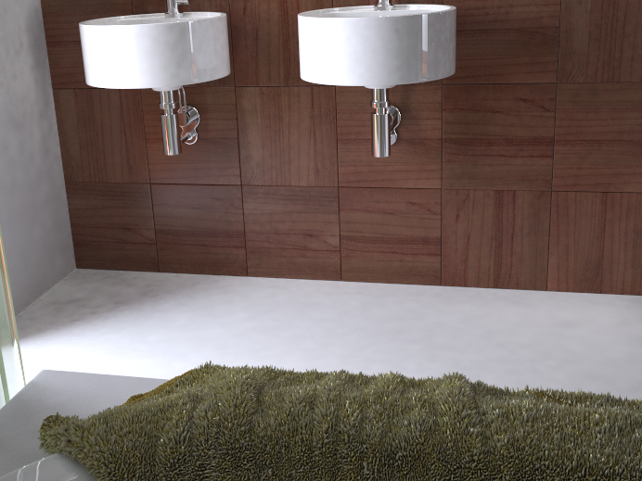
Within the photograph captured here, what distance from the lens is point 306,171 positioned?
2.57 meters

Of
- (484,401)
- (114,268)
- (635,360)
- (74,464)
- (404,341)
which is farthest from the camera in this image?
(114,268)

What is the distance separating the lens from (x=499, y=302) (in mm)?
2485

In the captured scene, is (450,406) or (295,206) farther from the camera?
(295,206)

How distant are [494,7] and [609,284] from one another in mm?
890

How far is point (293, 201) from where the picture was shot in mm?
2613

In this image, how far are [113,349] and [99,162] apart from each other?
2.39ft

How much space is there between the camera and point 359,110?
2.47 metres

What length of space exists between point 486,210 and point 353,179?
413 millimetres

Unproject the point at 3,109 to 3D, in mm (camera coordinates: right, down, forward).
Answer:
(-941, -387, 2378)

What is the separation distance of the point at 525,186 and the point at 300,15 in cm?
85

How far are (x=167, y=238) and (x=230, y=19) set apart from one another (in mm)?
763

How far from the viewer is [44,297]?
2.63 metres

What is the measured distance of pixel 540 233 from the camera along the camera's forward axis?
2.49 m

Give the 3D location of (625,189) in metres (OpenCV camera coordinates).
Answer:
(0.87, -0.15, 2.40)

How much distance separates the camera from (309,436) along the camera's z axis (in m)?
0.94

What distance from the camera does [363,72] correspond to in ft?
6.62

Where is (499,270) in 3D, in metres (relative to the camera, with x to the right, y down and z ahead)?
(0.54, 0.09, 2.56)

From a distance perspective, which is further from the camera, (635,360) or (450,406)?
(635,360)

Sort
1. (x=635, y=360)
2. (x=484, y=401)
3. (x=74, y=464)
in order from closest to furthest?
(x=74, y=464) < (x=484, y=401) < (x=635, y=360)

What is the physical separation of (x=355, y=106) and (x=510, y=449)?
1.69 meters

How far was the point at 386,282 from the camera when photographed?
104 inches

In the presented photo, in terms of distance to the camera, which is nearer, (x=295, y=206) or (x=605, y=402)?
(x=605, y=402)
